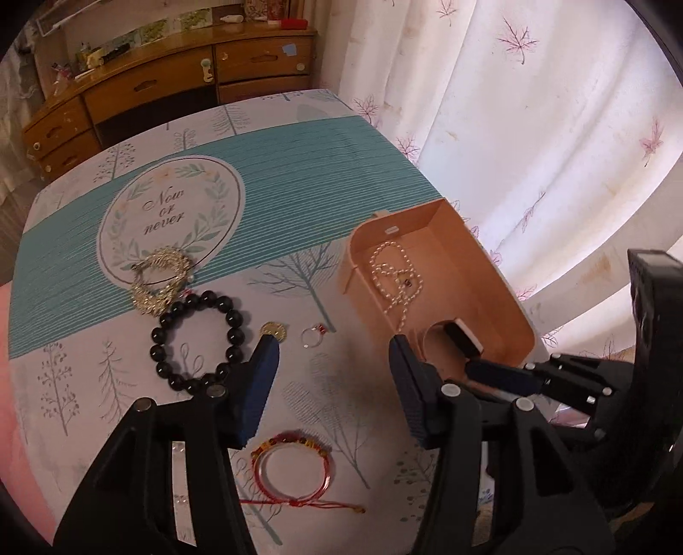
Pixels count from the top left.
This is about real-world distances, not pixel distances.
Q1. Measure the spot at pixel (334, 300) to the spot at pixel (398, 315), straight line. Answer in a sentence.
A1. A string stretched from the spot at pixel (334, 300) to the spot at pixel (398, 315) would measure 60 millimeters.

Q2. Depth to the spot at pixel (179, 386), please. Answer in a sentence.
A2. From where the picture was taken, the spot at pixel (179, 386) is about 167 millimeters away.

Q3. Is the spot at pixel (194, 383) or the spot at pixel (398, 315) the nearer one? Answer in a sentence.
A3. For the spot at pixel (194, 383) versus the spot at pixel (398, 315), closer to the camera is the spot at pixel (194, 383).

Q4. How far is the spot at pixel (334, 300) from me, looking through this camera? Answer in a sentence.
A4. The distance between the lens and the spot at pixel (334, 300) is 234 millimeters.

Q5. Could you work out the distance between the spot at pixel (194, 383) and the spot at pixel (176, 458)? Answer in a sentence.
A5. Measured point to point, the spot at pixel (194, 383) and the spot at pixel (176, 458) are 74 millimeters apart.

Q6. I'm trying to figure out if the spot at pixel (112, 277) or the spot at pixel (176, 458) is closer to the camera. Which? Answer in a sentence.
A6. Of the spot at pixel (112, 277) and the spot at pixel (176, 458), the camera is closer to the spot at pixel (176, 458).

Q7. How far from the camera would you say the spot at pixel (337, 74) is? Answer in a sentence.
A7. The distance between the camera and the spot at pixel (337, 74) comes out to 602 millimeters.

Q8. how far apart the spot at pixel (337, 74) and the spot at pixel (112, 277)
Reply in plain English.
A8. Straight-line distance, the spot at pixel (337, 74) to the spot at pixel (112, 277): 733 millimeters.

